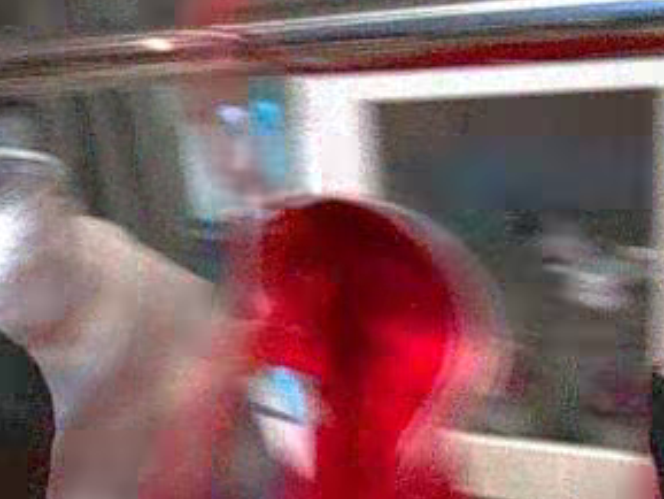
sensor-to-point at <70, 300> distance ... 35.8 cm
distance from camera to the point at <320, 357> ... 34.5 cm
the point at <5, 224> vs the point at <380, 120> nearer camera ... the point at <5, 224>
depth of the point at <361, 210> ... 33.5 cm
